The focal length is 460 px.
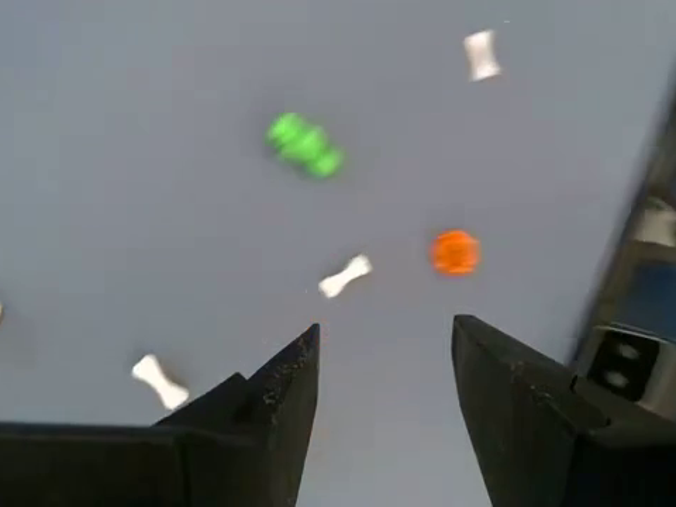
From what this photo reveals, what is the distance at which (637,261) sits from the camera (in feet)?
1.08

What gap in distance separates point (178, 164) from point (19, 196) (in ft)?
0.19

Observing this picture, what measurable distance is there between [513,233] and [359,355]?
121 mm

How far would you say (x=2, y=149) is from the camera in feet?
0.53

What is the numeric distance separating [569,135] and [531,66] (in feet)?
0.17

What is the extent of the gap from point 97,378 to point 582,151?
30.3 cm

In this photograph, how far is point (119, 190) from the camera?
0.586 ft

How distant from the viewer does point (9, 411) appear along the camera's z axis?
164 millimetres

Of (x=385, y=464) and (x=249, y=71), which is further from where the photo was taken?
(x=385, y=464)

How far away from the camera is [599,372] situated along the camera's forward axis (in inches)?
10.91

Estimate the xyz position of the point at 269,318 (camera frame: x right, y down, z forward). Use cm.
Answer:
(-3.1, 3.0, 20.7)

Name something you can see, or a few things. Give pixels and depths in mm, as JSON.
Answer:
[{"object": "white bone trinket", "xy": [344, 276], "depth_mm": 219}, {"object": "orange pumpkin", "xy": [455, 251], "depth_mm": 249}]

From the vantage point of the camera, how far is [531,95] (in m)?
0.28

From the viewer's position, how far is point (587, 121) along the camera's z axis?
0.978 ft

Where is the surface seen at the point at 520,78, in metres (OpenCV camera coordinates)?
(0.108, -0.104, 0.271)

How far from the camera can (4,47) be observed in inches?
6.35

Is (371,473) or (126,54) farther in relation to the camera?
(371,473)
